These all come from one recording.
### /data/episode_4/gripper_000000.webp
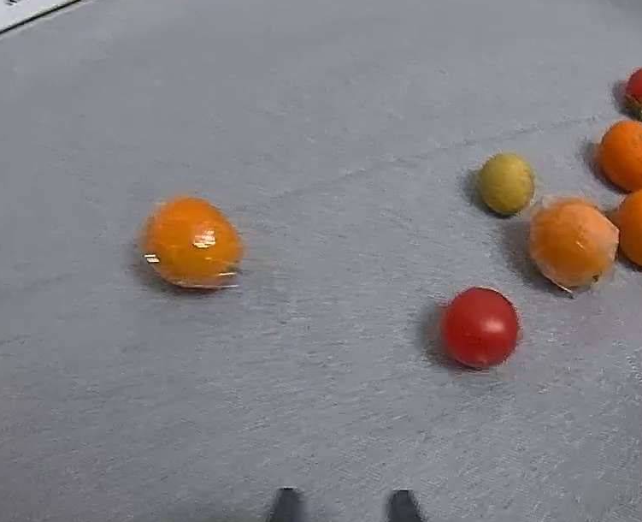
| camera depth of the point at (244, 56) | 35.3 centimetres |
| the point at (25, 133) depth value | 31.9 centimetres |
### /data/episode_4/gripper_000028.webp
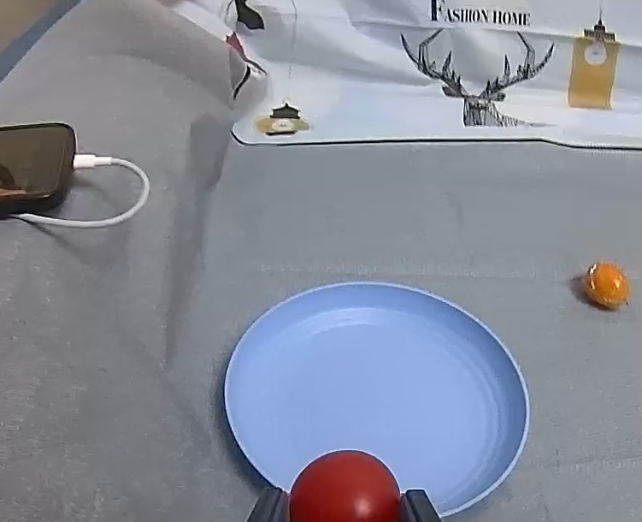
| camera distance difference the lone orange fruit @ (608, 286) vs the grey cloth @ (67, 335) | 18.7 centimetres |
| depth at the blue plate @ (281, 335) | 45.2 centimetres |
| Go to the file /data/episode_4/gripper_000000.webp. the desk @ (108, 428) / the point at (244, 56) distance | 22.4 centimetres |
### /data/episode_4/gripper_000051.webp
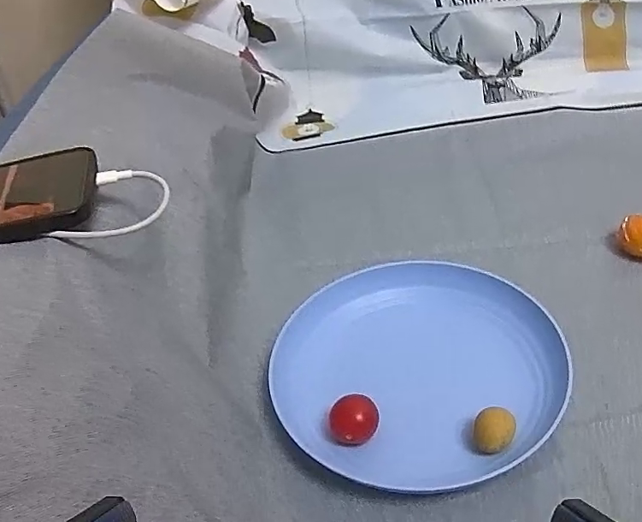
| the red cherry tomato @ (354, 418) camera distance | 38.2 centimetres |
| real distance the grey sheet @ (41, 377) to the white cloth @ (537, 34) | 70.2 centimetres |
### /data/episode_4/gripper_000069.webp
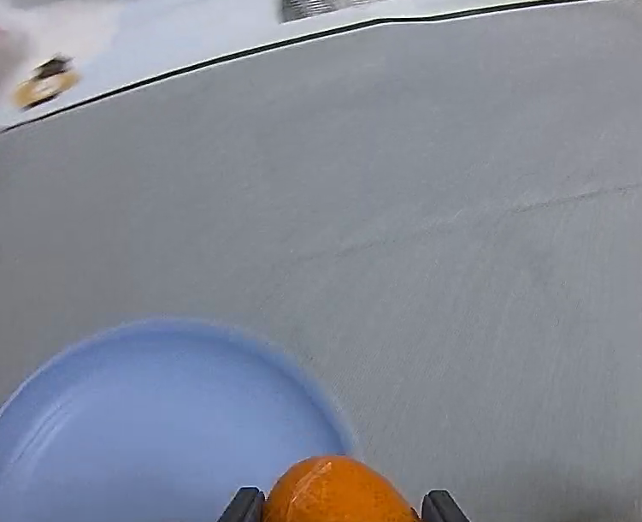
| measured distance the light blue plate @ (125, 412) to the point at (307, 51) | 32.1 centimetres |
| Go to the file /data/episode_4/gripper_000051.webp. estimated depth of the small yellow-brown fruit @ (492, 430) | 36.6 centimetres |
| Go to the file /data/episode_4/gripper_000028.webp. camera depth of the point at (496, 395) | 42.3 centimetres |
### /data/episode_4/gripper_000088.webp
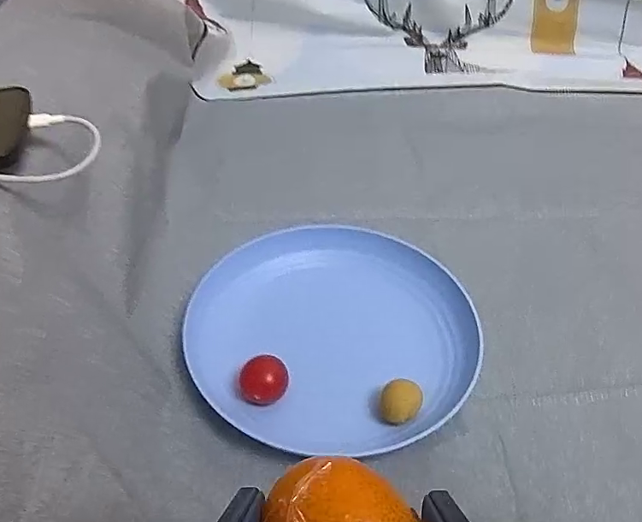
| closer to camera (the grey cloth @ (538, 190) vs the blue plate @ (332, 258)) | the blue plate |
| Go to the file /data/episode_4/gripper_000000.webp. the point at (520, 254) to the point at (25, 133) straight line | 26.3 centimetres |
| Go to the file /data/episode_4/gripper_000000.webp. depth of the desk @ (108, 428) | 22.3 centimetres |
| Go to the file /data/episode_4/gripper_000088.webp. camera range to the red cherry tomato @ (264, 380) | 39.1 centimetres |
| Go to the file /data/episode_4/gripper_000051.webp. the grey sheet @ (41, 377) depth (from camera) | 29.4 centimetres |
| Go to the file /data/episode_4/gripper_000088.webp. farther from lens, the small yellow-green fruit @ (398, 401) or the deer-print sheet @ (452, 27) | the deer-print sheet |
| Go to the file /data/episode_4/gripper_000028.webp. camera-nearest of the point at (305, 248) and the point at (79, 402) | the point at (79, 402) |
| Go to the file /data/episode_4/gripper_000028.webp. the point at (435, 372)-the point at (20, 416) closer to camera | the point at (20, 416) |
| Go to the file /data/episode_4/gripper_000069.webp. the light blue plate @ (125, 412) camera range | 31.1 centimetres |
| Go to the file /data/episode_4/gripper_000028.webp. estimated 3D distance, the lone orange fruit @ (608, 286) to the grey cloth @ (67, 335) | 42.2 centimetres |
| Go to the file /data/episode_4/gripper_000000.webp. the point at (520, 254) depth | 27.7 centimetres |
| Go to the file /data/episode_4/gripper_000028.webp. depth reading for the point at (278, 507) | 12.4 centimetres |
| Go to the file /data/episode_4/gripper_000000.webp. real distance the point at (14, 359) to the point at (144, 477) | 7.9 centimetres |
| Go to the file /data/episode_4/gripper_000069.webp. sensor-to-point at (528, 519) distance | 27.6 centimetres |
